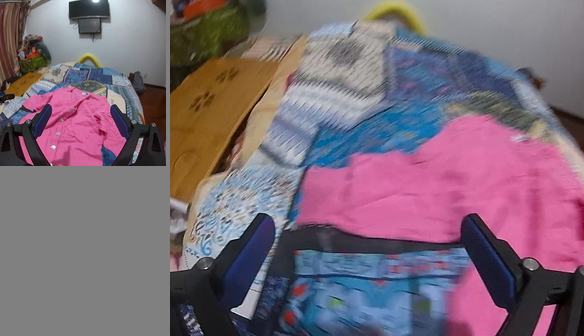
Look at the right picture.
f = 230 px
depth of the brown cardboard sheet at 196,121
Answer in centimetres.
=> Somewhere near 39.8 centimetres.
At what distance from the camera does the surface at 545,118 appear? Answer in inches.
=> 20.2 inches or so.
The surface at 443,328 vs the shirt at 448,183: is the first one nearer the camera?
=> Yep.
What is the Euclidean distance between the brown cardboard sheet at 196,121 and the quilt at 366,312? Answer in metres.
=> My estimate is 0.524 metres.
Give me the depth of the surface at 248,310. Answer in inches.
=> Maybe 7.1 inches.
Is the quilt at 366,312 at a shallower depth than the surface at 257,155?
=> Yep.
